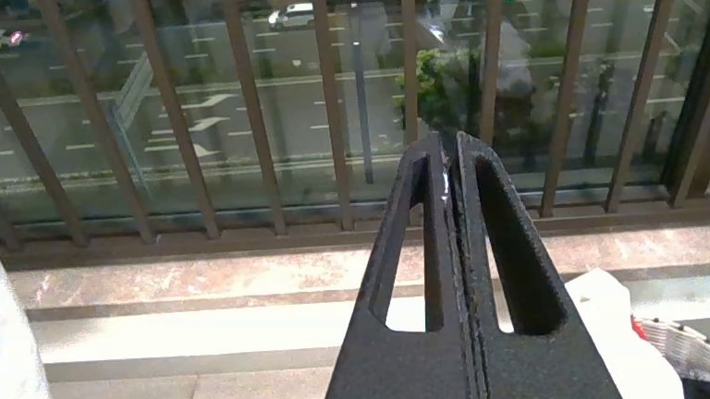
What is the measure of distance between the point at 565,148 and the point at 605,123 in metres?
0.083

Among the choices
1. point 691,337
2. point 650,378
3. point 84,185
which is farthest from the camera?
point 84,185

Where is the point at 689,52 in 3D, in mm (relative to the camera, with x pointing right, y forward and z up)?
(552, 946, 244)

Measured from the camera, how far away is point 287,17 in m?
0.884

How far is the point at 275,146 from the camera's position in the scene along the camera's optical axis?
1067 mm

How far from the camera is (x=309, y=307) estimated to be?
1.251 metres

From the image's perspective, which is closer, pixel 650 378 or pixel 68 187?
pixel 650 378

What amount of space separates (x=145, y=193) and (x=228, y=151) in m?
0.196

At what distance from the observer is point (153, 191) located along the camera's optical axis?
114.6 centimetres

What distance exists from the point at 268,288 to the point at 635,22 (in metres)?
0.786

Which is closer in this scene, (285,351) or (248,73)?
(248,73)

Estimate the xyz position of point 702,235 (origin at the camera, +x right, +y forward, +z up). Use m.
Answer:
(0.681, 1.134, -0.070)

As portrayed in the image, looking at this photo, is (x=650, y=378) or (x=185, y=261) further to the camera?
(x=185, y=261)

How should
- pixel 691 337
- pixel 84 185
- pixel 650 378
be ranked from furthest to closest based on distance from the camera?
1. pixel 84 185
2. pixel 691 337
3. pixel 650 378

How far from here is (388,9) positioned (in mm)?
875

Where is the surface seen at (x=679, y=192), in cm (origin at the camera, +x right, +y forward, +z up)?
(62.0, 110.4, 1.3)

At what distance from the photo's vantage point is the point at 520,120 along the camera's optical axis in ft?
3.363

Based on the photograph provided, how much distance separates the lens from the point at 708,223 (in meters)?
1.140

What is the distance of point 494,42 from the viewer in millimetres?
900

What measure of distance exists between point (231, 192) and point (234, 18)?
0.372 metres

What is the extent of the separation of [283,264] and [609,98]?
673 millimetres

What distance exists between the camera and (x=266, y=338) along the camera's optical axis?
4.209ft

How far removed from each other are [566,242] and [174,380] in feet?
2.889
